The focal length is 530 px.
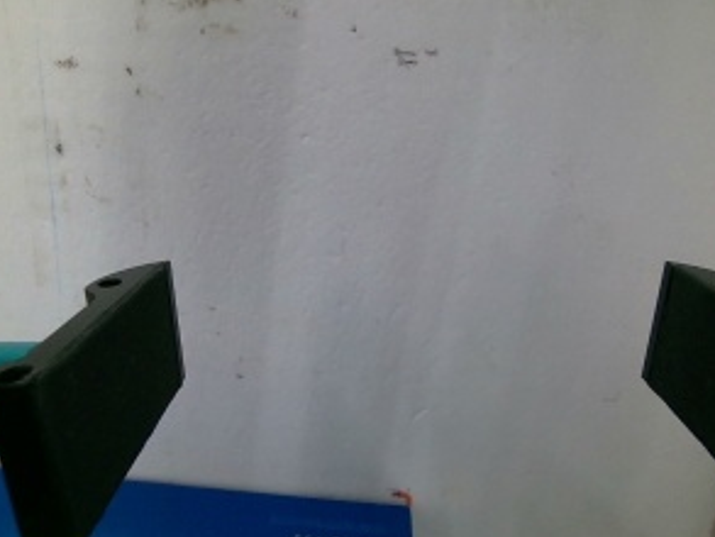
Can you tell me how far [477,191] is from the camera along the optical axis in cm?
20.6

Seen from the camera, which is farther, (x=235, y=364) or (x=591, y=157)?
(x=235, y=364)

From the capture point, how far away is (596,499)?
0.787 ft

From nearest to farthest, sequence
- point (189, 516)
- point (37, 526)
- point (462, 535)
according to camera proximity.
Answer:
point (37, 526) → point (189, 516) → point (462, 535)

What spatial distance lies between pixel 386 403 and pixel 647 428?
11.6 centimetres

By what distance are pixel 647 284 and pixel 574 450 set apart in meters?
0.08

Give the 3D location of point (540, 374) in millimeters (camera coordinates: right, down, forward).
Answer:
(78, 45, 225)

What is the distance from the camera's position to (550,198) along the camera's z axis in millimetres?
206

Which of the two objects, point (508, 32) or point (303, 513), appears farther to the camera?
point (303, 513)

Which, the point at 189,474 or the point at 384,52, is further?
the point at 189,474

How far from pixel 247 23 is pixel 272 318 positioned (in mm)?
114

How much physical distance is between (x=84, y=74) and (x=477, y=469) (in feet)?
0.75

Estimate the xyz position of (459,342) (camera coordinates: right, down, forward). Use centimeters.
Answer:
(4.3, 3.1, 22.2)

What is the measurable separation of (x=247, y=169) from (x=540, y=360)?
0.14 m

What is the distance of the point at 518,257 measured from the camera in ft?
0.70

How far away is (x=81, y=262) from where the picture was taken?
0.716 feet

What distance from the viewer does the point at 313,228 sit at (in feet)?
0.69

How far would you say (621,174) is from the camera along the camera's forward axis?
203 millimetres

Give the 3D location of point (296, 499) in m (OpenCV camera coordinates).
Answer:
(-0.027, 0.104, 0.238)

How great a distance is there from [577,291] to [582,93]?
0.253 ft

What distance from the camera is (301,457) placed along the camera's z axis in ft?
0.78

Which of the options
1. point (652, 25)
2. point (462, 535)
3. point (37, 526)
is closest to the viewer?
point (37, 526)

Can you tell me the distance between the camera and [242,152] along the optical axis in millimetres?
205
